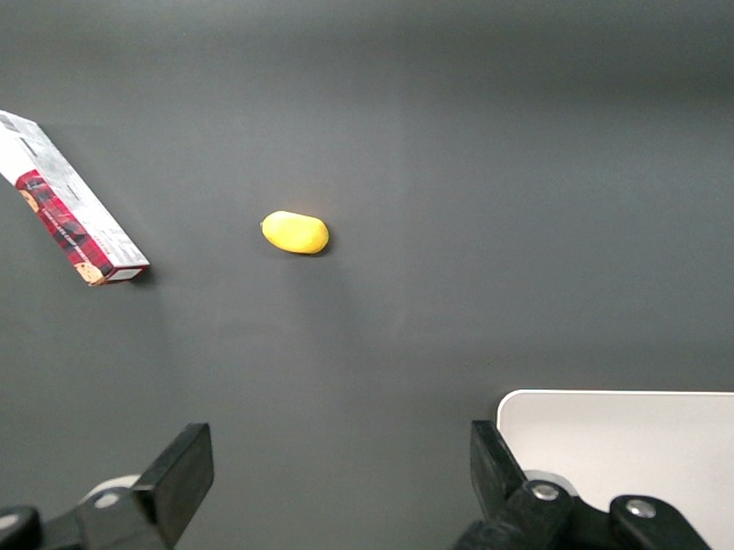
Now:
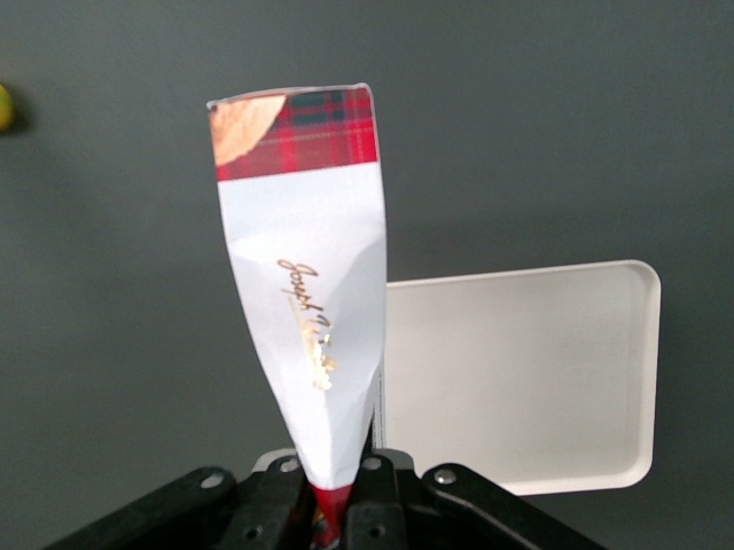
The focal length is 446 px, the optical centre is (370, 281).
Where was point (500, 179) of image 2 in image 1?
[658, 313]
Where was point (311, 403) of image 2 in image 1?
moved
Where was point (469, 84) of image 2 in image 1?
[642, 244]
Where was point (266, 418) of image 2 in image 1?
[447, 483]
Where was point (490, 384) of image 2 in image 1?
[634, 475]
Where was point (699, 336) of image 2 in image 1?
out of view
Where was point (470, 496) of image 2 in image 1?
on the gripper
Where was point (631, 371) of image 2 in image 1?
out of view
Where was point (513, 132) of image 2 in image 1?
[671, 281]
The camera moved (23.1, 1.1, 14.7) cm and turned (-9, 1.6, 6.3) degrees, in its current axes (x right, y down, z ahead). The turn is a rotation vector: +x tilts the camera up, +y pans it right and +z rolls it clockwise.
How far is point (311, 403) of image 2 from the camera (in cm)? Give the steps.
In image 1: it moved, so can't triangulate
Estimated depth: about 10.9 cm
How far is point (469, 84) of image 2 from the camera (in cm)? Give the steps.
In image 1: (642, 244)
Lens distortion: small
With the camera's turn undone = (642, 244) rotated by (9, -1.6, -6.3) degrees = (624, 143)
Parallax in x = 624 - 469 = 155 px
Pixels from centre = 624 - 370 = 254 px
Depth = (focal length * move right - pixels from centre * move ahead) / parallax = (446 * 23.1 - 254 * 14.7) / 155 = (10302.6 - 3733.8) / 155 = 6568.8 / 155 = 42.4 cm
